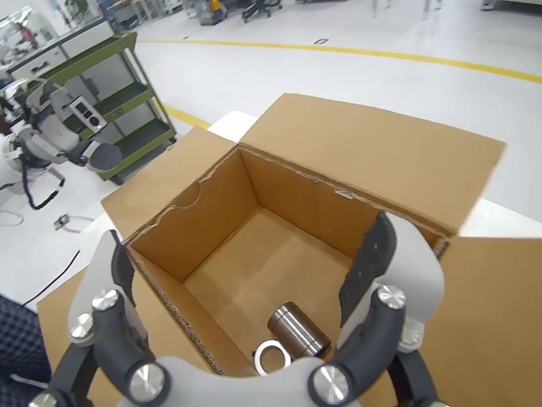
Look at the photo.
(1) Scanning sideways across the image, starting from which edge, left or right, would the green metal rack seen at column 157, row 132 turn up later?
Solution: right
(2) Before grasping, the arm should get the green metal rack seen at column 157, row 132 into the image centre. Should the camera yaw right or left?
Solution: left
